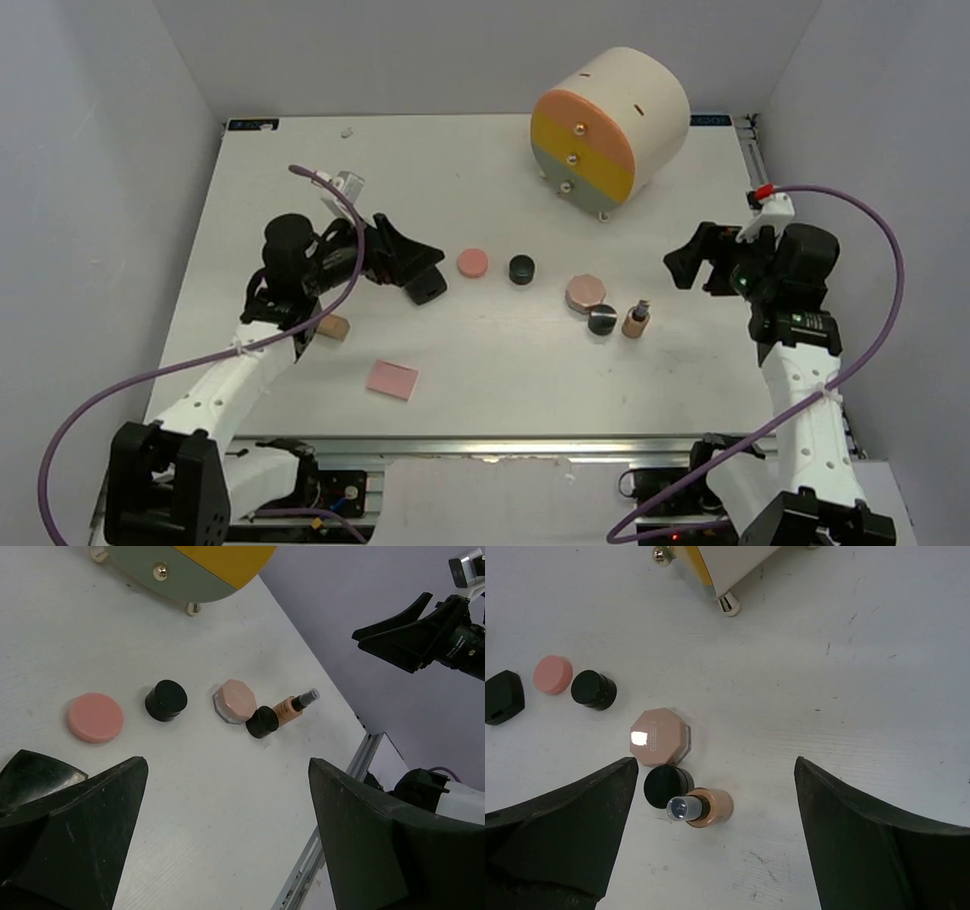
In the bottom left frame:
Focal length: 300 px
[request] Wider than 1 inch? I mean the pink compact @ (94, 717). Reply YES or NO.
[reply] YES
[request] what is distance of the pink compact @ (94, 717) to the camera
Reply in plain English.
[reply] The camera is 12.5 inches from the pink compact @ (94, 717).
